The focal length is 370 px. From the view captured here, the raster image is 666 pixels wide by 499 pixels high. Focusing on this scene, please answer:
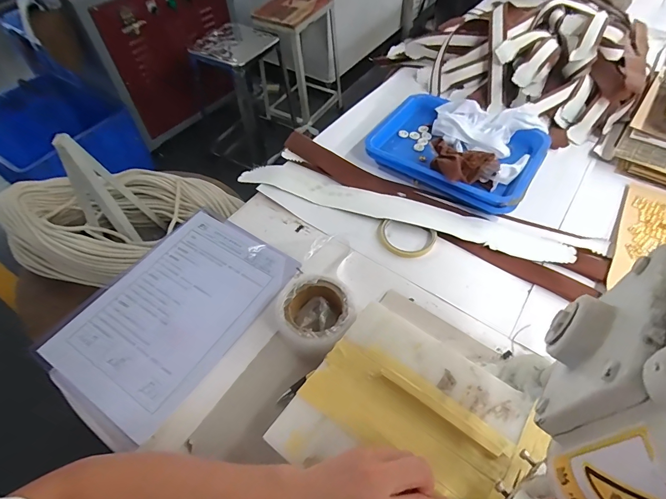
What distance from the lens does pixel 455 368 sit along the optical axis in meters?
0.407

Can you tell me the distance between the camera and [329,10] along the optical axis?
1.541 m

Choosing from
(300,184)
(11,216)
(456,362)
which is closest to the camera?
(456,362)

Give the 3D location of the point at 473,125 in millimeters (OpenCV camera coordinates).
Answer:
(260, -230, 679)

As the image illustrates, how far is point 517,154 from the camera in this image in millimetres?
669

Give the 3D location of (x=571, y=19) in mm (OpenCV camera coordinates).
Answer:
(488, -472, 751)

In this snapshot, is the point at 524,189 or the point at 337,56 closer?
the point at 524,189

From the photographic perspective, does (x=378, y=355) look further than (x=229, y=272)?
No

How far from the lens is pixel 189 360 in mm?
469

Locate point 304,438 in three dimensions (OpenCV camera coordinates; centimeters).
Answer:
(-2.9, 19.0, 36.8)

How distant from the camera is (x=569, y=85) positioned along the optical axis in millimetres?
728

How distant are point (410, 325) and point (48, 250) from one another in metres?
0.803

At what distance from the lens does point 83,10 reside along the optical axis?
3.851 ft

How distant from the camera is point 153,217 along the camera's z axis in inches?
37.27

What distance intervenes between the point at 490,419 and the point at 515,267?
25.6cm

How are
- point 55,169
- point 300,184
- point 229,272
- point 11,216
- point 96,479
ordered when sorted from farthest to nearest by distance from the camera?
1. point 55,169
2. point 11,216
3. point 300,184
4. point 229,272
5. point 96,479

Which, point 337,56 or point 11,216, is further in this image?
point 337,56

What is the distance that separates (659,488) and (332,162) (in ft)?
1.987

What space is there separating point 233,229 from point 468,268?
0.375 metres

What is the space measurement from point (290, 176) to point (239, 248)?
0.169m

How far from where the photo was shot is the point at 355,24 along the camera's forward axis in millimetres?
1742

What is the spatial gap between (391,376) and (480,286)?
0.222 m

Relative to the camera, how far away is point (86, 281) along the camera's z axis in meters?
0.860
